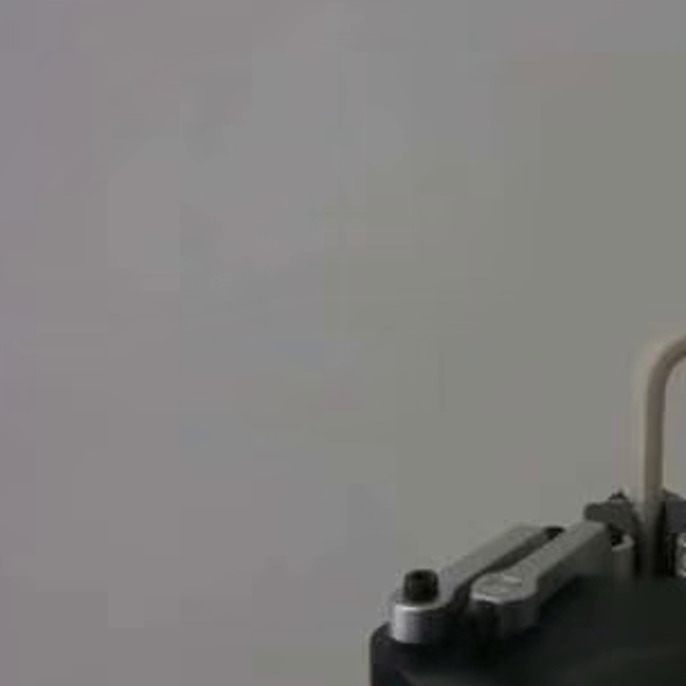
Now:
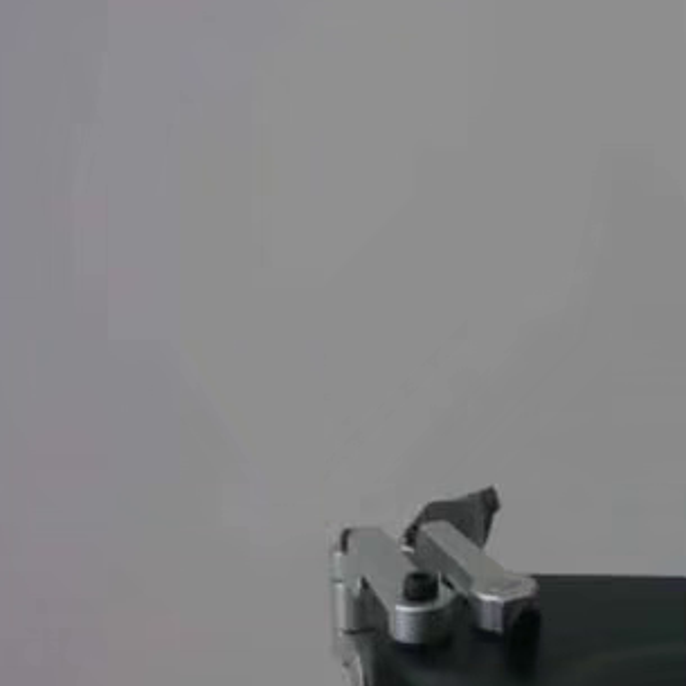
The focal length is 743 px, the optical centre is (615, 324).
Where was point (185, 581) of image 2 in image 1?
[306, 139]
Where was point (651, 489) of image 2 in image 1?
out of view
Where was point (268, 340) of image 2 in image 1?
out of view
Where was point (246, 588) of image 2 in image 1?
[359, 138]
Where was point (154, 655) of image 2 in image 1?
[294, 209]
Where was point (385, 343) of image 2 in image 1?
out of view
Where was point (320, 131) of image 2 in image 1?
out of view
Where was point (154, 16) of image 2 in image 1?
out of view
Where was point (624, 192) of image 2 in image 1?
out of view
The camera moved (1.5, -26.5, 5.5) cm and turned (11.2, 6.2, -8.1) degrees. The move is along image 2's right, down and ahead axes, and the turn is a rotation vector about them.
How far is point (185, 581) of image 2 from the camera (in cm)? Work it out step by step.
In image 1: (306, 139)
Lens distortion: small
Corrected for the turn = (306, 139) rotated by (-11.2, -6.2, 8.1) degrees = (240, 235)
Shift in y = 235 - 581 = -346 px
Pixels from centre = 235 - 324 = -89 px
Depth = (focal length · move down - pixels from centre · move ahead) / shift = (743 · (-26.5) - (-89) · 5.5) / (-346) = (-19689.5 - (-489.5)) / (-346) = -19200 / (-346) = 55.5 cm
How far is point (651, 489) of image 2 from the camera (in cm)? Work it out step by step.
In image 1: out of view, so can't triangulate
Depth by eye ≈ 57.0 cm
